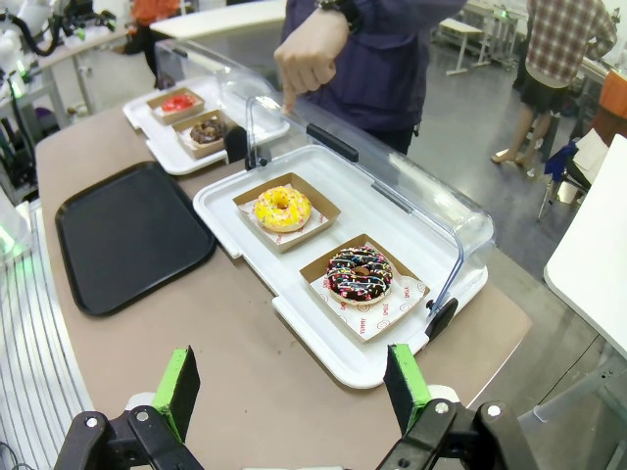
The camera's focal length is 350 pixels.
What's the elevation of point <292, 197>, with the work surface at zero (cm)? 4.3
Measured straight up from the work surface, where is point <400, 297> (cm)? 2.0
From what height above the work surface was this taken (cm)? 42.7
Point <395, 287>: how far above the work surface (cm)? 2.2
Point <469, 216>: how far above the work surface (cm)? 17.6
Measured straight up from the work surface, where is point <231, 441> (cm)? 0.0
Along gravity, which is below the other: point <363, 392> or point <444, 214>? point <363, 392>
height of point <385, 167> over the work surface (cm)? 18.4
